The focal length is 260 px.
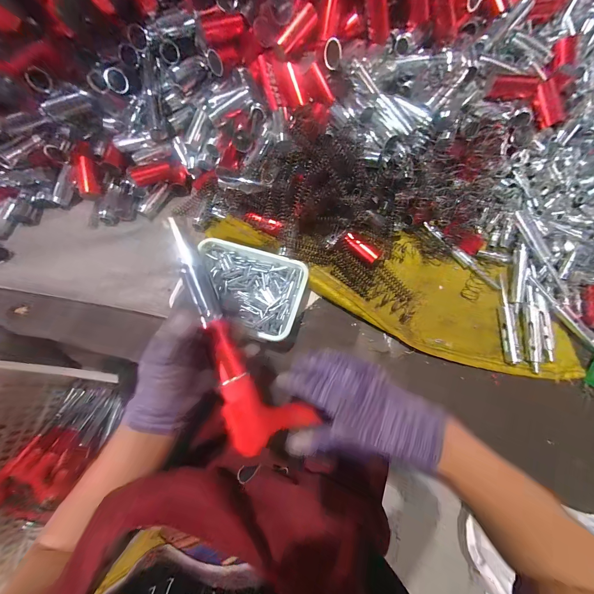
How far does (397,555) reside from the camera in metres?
0.74

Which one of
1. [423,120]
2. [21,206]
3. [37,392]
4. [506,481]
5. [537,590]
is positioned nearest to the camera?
[537,590]

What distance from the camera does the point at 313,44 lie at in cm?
35.6

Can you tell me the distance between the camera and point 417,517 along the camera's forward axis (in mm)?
769

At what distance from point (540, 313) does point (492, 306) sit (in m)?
0.06

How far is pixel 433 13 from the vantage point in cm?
36.2

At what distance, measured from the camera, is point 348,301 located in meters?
0.39

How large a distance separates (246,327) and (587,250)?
515mm

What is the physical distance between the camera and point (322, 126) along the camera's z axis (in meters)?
0.38

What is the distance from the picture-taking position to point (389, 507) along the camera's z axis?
0.79 m

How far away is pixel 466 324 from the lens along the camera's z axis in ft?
1.29

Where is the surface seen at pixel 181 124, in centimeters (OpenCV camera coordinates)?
(-19.2, -28.7, 42.8)

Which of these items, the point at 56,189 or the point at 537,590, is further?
the point at 56,189

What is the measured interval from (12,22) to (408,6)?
0.54m

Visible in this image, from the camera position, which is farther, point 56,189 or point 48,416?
point 48,416

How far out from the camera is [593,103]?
0.45 metres

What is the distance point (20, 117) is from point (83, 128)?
0.07 meters

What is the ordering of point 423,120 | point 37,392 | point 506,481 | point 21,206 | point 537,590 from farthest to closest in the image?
point 37,392 > point 21,206 > point 423,120 > point 506,481 > point 537,590

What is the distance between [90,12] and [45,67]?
0.364 ft

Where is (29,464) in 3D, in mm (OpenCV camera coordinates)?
(-692, 433, 667)

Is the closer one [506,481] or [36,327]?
[506,481]

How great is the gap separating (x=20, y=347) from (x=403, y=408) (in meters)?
0.95

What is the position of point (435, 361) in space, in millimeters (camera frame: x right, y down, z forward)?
(204, 94, 379)
